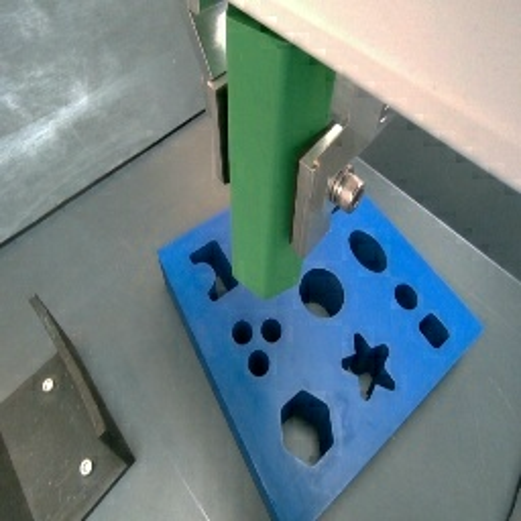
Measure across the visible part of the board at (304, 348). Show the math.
Physical size ≈ 23.5 cm
Opposite edges: (216, 389), (445, 284)
Size in the image = √((445 - 216)² + (389 - 284)²) = 252 px
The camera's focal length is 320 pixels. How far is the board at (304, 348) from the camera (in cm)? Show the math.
Distance = focal length · physical size / size in the image = 320 · 23.5 / 252 = 29.8 cm
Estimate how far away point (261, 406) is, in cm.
25.6
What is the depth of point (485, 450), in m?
0.29
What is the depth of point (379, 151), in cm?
44.7
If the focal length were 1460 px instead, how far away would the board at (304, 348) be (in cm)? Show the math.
Distance = focal length · physical size / size in the image = 1460 · 23.5 / 252 = 136.2 cm
